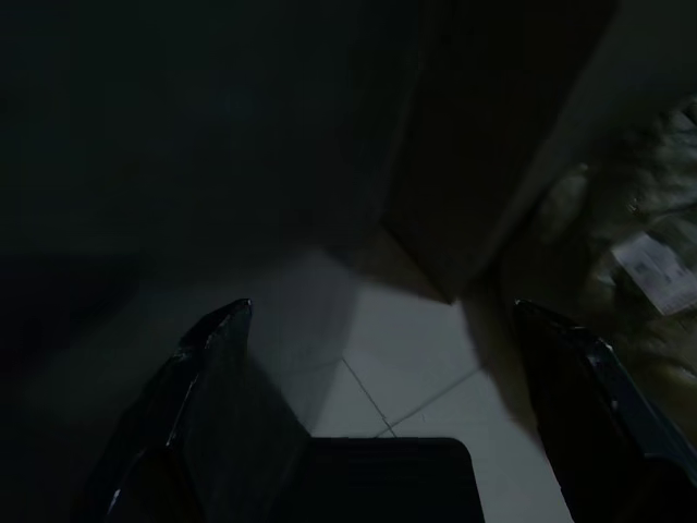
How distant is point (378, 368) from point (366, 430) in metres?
0.132

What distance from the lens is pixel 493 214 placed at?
32.82 inches

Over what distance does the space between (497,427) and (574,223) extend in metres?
0.438

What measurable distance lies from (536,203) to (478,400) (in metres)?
0.427

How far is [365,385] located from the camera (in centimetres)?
90.5

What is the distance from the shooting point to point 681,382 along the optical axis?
0.666 meters

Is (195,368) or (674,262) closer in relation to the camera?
(195,368)

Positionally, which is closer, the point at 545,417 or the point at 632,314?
the point at 545,417

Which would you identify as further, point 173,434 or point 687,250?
point 687,250

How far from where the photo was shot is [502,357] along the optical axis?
3.214 ft

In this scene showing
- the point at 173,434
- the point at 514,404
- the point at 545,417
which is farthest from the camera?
the point at 514,404

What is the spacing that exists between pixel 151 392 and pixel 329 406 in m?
0.839

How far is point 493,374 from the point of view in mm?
953

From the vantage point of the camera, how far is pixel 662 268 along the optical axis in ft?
2.254

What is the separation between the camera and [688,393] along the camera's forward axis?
665mm

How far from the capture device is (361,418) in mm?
868

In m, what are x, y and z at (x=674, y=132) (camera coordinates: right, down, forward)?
(0.556, -0.225, 0.733)

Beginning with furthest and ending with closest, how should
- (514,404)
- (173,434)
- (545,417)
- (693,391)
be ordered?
(514,404) > (693,391) > (545,417) > (173,434)

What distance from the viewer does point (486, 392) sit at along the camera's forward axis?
3.047ft

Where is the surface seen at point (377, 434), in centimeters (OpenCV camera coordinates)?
(5.3, 33.7, 85.1)

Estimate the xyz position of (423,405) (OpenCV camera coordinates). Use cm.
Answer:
(15.0, 29.5, 89.5)

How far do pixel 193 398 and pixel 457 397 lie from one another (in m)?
0.916

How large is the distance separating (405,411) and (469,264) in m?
0.335
